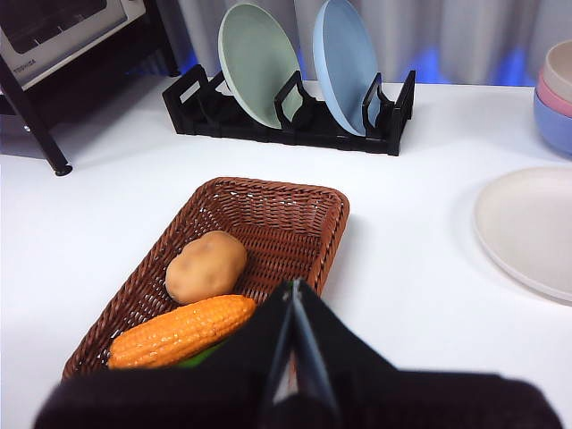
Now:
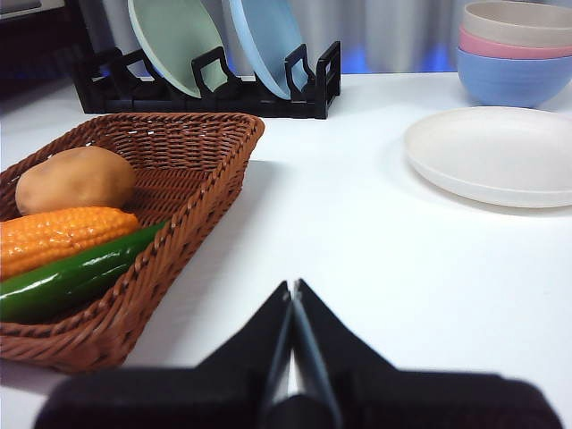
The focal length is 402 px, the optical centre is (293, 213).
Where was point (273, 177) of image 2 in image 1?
[353, 235]
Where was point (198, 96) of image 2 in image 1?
[279, 127]
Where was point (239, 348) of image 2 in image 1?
on the gripper
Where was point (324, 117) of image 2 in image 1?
[397, 153]
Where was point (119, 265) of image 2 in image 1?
hidden
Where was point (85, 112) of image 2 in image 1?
[177, 132]
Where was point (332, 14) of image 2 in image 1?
[408, 24]
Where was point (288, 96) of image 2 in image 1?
[362, 134]
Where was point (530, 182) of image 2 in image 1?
out of view
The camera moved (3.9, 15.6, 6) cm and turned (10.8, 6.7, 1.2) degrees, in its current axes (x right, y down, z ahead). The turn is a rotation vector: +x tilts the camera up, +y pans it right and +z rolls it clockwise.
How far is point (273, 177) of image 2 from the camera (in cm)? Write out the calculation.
Same point in image 1: (353, 235)
Lens distortion: small
With the camera's turn undone = (353, 235) rotated by (-10.8, -6.7, -1.2) degrees = (308, 311)
Parallax in y = 311 - 177 = 134 px
Pixels from centre = 311 - 213 = 98 px
Depth = (focal length × move down - pixels from centre × move ahead) / parallax = (402 × 15.6 - 98 × 6) / 134 = (6271.2 - 588) / 134 = 5683.2 / 134 = 42.4 cm
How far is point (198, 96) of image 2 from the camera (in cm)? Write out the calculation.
Same point in image 1: (279, 127)
Lens distortion: small
With the camera's turn undone = (279, 127) rotated by (-10.8, -6.7, -1.2) degrees = (231, 204)
Parallax in y = 204 - 96 = 108 px
Pixels from centre = 204 - 213 = -9 px
Depth = (focal length × move down - pixels from centre × move ahead) / parallax = (402 × 15.6 - (-9) × 6) / 108 = (6271.2 - (-54)) / 108 = 6325.2 / 108 = 58.6 cm
